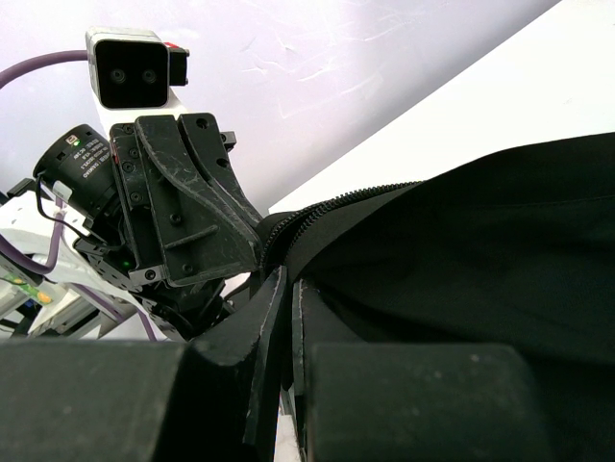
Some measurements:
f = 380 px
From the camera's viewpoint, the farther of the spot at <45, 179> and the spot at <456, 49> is the spot at <456, 49>.
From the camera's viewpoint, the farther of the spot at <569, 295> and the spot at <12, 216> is the spot at <12, 216>.
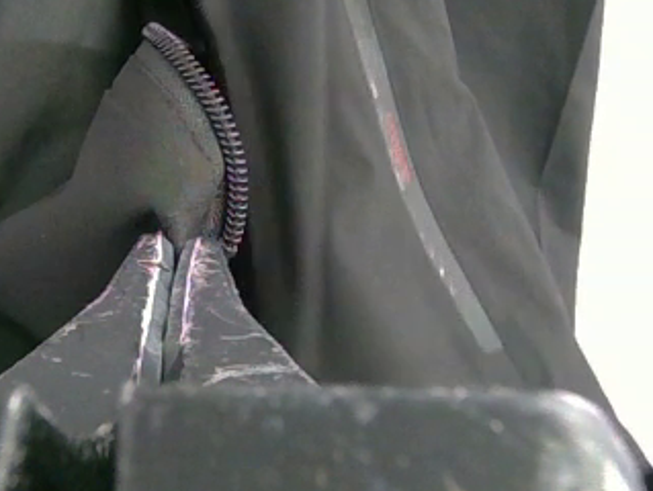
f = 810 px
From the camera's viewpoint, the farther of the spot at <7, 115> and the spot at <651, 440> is the spot at <651, 440>.
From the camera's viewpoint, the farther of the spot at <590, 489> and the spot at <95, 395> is the spot at <95, 395>.
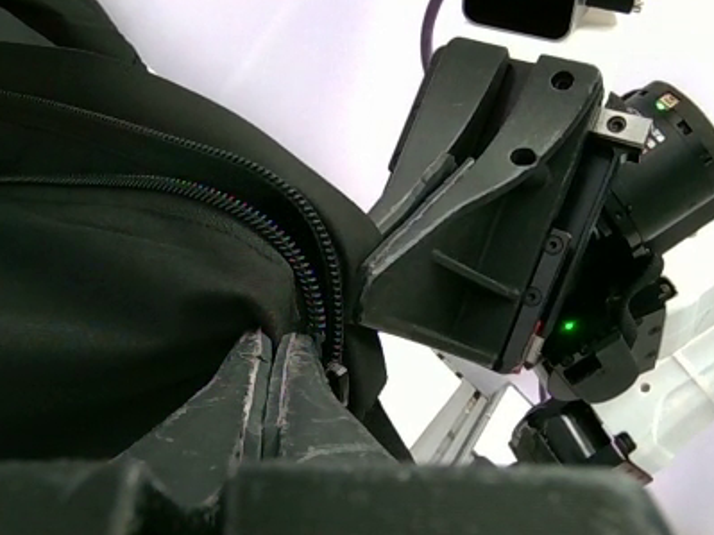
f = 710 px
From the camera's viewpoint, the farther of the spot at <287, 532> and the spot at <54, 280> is the spot at <54, 280>.
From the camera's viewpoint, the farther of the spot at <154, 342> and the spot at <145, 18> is the spot at <145, 18>.
